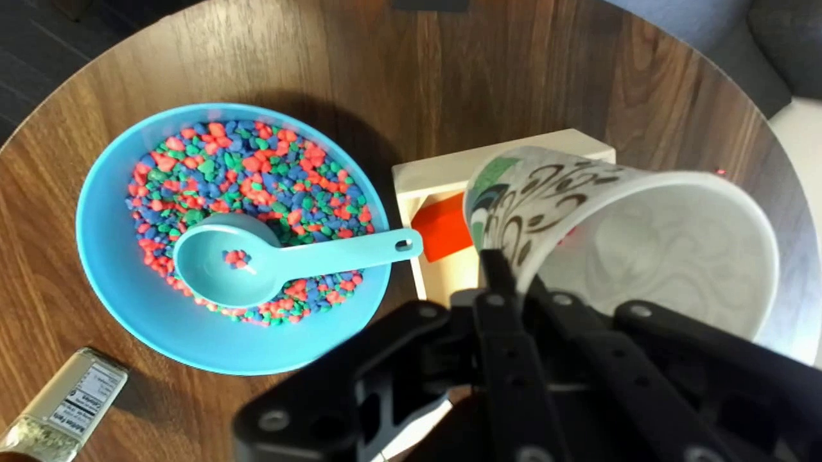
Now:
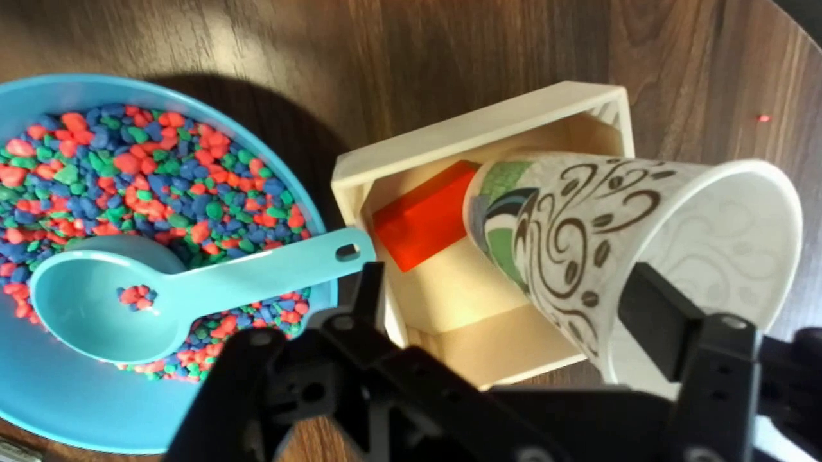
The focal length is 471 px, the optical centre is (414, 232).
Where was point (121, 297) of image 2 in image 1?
[226, 257]
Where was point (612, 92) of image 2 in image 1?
[605, 152]
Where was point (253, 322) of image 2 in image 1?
[318, 286]
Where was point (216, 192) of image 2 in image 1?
[310, 190]
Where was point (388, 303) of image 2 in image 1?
[417, 283]
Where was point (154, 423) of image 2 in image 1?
[237, 353]
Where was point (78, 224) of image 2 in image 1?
[200, 200]
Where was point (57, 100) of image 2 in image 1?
[207, 114]
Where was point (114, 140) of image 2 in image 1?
[245, 147]
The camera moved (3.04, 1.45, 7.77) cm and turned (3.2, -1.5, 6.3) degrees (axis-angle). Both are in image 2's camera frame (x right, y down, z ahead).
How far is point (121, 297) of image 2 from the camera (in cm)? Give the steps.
Match in image 1: (226, 257)
Lens distortion: small
Corrected for the turn = (226, 257) rotated by (-3.2, 1.5, -6.3) degrees = (244, 303)
Parallax in x = 244 − 121 = 123 px
Pixels from centre = 244 − 414 = -170 px
Depth = (focal length × move right − pixels from centre × move ahead) ÷ parallax = (471 × 3.04 − (-170) × 7.77) ÷ 123 = (1431.84 − (-1320.9)) ÷ 123 = 2752.74 ÷ 123 = 22.4 cm
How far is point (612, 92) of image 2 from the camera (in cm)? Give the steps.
Match in image 1: (605, 152)
Lens distortion: small
Corrected for the turn = (605, 152) rotated by (-3.2, 1.5, -6.3) degrees = (609, 157)
Parallax in y = 157 − 92 = 65 px
Pixels from centre = 157 − 232 = -75 px
Depth = (focal length × move down − pixels from centre × move ahead) ÷ parallax = (471 × 1.45 − (-75) × 7.77) ÷ 65 = (682.95 − (-582.75)) ÷ 65 = 1265.7 ÷ 65 = 19.5 cm
